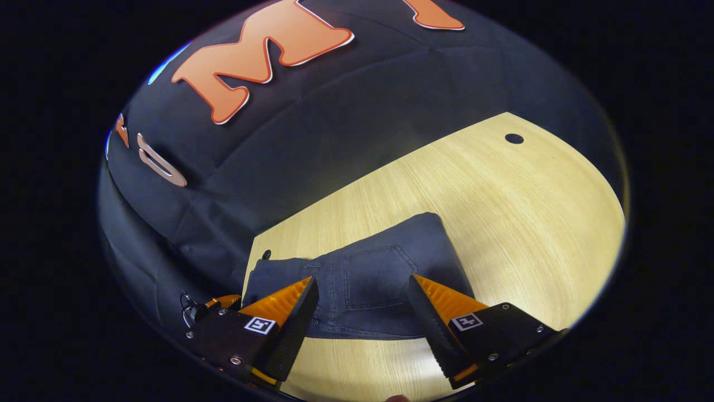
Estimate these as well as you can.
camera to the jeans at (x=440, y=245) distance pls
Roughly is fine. 225 millimetres.
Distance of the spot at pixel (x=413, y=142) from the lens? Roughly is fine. 413 millimetres.
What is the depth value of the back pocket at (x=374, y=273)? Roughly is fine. 245 millimetres.
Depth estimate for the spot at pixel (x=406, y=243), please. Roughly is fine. 254 millimetres.
